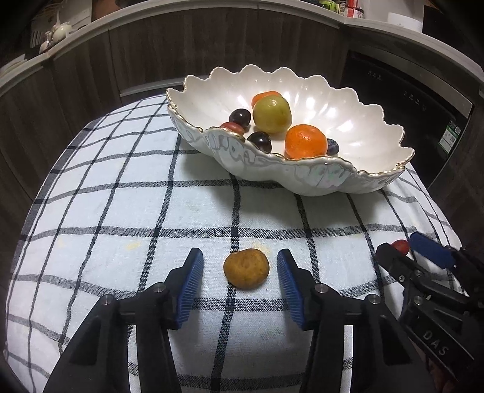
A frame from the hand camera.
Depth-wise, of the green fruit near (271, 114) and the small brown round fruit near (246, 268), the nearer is the small brown round fruit.
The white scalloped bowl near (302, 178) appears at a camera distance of 10.9 centimetres.
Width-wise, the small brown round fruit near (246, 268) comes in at 2.7 centimetres.
